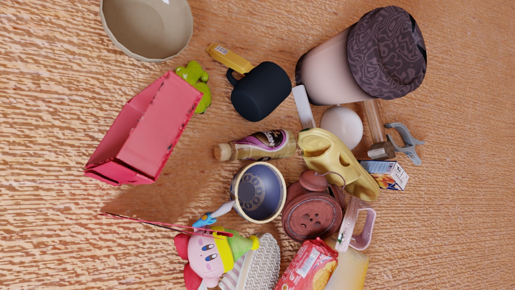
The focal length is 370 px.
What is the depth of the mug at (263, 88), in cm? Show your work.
Edges: (231, 91), (291, 91)
Real span ≈ 11.5 cm
Span in pixels = 291 - 231 = 60 px
Distance = focal length * real span / span in pixels = 370 * 11.5 / 60 = 70.9 cm
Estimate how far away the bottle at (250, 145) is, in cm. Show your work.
Edges: (213, 152), (296, 142)
Real span ≈ 16.1 cm
Span in pixels = sqrt((296 - 213)^2 + (152 - 142)^2) = 84 px
Distance = focal length * real span / span in pixels = 370 * 16.1 / 84 = 70.9 cm
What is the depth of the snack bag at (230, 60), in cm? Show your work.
Edges: (208, 46), (250, 70)
Real span ≈ 9.1 cm
Span in pixels = sqrt((250 - 208)^2 + (70 - 46)^2) = 48 px
Distance = focal length * real span / span in pixels = 370 * 9.1 / 48 = 70.1 cm
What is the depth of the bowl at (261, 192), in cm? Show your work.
Edges: (258, 161), (258, 223)
Real span ≈ 11.7 cm
Span in pixels = 223 - 161 = 62 px
Distance = focal length * real span / span in pixels = 370 * 11.7 / 62 = 69.8 cm
